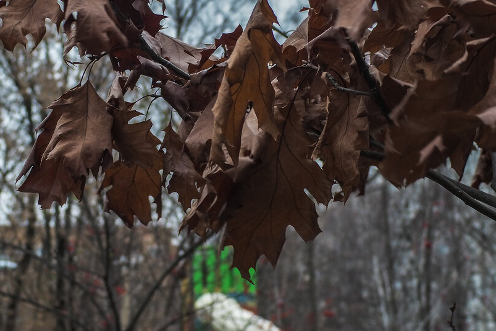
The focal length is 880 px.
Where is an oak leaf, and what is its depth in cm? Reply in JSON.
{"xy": [265, 190], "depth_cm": 71.8}
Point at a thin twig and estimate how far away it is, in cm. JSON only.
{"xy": [475, 192], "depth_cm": 86.4}
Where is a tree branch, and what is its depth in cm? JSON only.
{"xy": [480, 200], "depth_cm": 87.7}
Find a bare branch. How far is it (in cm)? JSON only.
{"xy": [480, 205], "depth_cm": 85.7}
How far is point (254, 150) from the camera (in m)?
0.70
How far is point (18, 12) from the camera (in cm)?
81.4
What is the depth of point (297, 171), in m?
0.72
